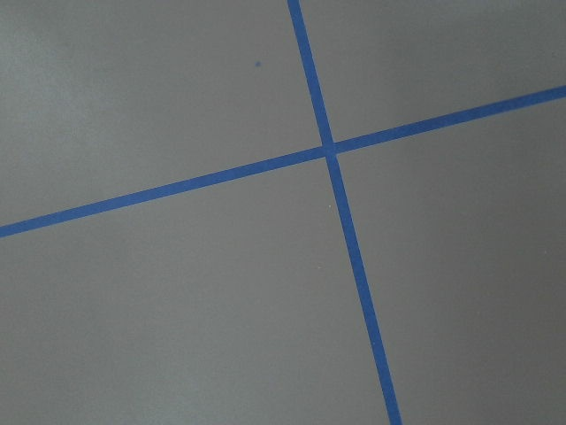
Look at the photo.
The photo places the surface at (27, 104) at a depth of three hundred ninety millimetres.
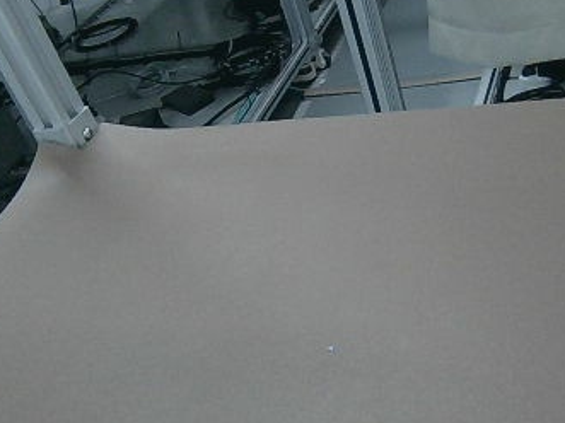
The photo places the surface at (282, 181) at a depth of five hundred three millimetres.
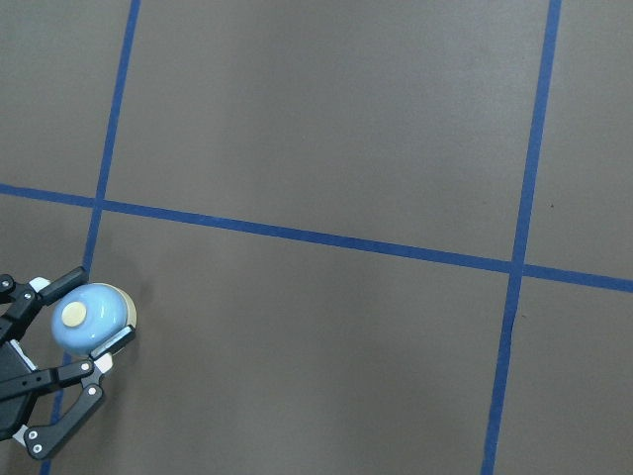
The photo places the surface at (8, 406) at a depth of three hundred two millimetres.
